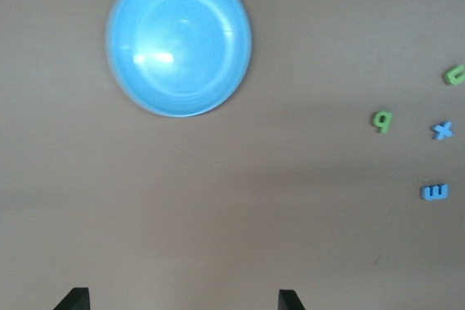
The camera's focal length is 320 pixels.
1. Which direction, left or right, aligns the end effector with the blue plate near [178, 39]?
left
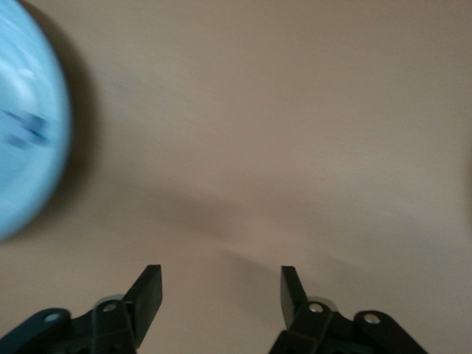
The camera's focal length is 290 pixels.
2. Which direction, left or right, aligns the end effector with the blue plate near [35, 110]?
left
